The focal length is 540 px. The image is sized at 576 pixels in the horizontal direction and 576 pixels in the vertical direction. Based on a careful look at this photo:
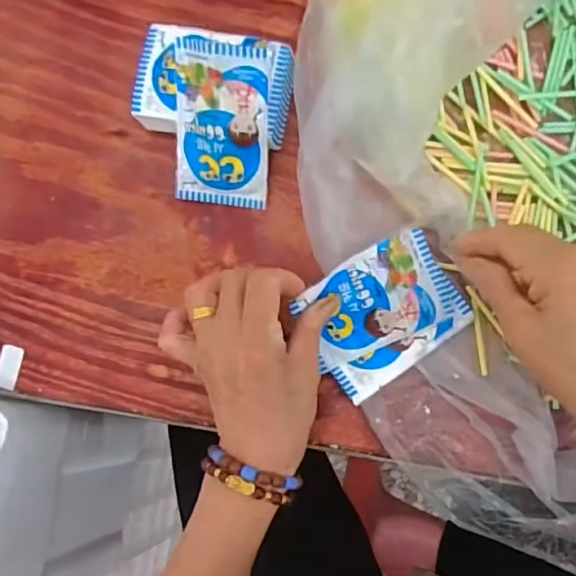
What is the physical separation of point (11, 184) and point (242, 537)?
325mm

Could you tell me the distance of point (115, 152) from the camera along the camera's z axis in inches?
17.75

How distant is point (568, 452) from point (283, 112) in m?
0.312

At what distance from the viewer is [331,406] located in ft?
1.260

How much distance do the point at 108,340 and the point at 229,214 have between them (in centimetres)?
13.1

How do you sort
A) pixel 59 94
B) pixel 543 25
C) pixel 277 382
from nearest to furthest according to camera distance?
pixel 277 382, pixel 543 25, pixel 59 94

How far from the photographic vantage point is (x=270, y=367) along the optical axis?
318 millimetres

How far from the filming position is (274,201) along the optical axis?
1.380 feet

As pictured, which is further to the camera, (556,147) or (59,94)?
(59,94)

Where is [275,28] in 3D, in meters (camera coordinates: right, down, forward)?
(-0.005, -0.190, 0.445)

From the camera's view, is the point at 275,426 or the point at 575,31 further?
the point at 575,31

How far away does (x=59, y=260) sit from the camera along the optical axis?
17.49 inches

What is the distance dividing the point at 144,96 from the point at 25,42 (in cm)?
12.9

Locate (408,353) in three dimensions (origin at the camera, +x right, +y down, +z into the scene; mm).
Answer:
(86, 48, 372)

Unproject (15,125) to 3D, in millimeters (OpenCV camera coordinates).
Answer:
(-207, -120, 470)

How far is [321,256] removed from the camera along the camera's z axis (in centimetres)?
38.6

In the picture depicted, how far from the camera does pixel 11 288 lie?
1.461 feet

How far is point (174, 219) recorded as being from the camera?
17.07 inches

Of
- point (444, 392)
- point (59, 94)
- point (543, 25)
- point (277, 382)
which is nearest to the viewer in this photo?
point (277, 382)

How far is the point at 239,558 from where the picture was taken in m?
0.316

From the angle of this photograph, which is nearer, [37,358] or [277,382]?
[277,382]

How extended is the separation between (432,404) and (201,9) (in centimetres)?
34.8

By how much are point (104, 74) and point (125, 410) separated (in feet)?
0.854
